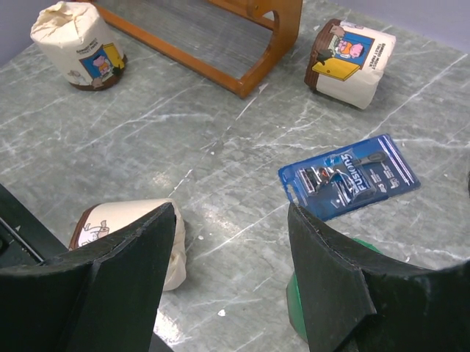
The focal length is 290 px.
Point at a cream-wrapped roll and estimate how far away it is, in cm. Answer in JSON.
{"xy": [70, 32], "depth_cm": 47.0}
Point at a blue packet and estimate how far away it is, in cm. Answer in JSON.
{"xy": [358, 175], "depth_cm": 42.1}
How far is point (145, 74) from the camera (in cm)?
57.4
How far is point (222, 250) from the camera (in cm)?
41.7
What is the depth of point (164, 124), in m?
0.52
